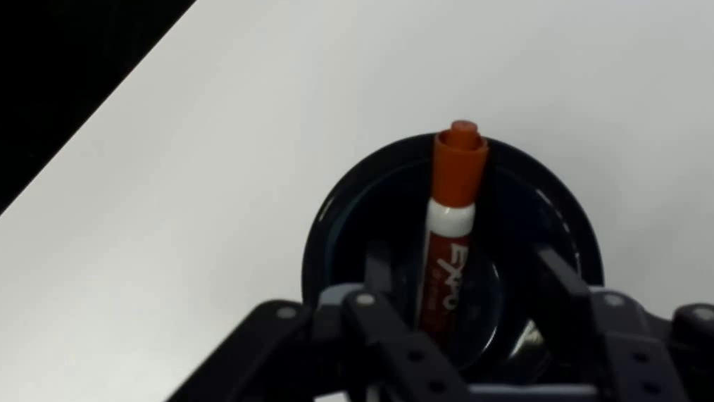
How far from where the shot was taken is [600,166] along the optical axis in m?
0.282

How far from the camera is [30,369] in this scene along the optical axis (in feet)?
0.814

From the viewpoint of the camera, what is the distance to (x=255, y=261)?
264 millimetres

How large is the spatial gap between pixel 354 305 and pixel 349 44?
0.212 meters

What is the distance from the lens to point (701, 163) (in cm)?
28.3

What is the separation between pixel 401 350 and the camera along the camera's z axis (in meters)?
0.097

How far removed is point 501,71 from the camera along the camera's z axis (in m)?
0.296

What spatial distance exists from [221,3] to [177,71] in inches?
1.95

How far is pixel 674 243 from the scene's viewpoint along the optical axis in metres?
0.271

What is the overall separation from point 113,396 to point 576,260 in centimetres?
21.7

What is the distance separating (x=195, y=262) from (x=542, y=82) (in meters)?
0.214

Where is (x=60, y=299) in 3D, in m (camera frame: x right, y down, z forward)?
(-0.148, 0.049, 0.258)

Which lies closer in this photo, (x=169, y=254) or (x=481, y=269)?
(x=481, y=269)

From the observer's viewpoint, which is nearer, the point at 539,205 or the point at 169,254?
the point at 539,205

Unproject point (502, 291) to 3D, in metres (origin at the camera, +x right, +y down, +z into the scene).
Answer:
(0.066, 0.041, 0.232)

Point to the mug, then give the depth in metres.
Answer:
[526,199], 0.188 metres

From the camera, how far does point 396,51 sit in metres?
0.299

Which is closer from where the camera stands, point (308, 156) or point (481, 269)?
point (481, 269)

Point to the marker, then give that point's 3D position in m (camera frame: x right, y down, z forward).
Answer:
[451,220], at (0.033, 0.007, 0.180)
